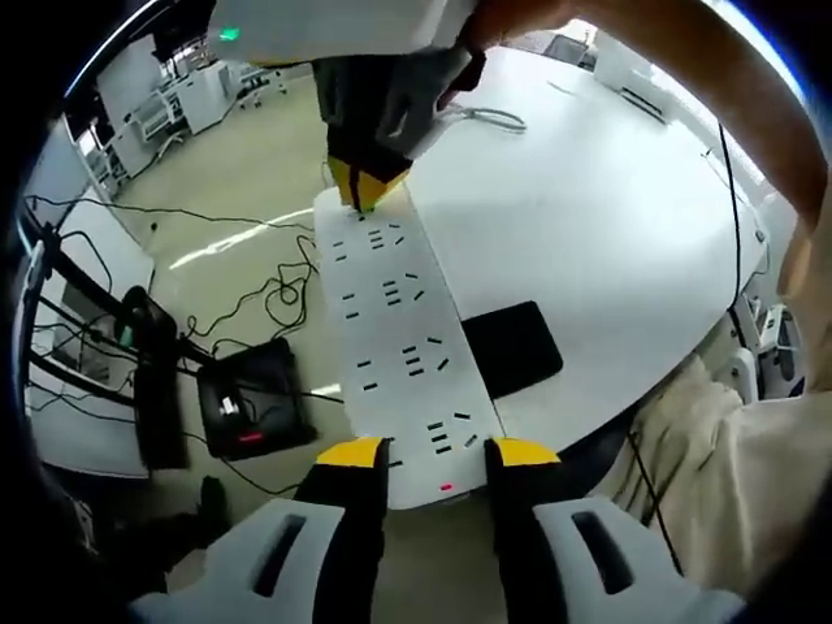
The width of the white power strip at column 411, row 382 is 7 cm.
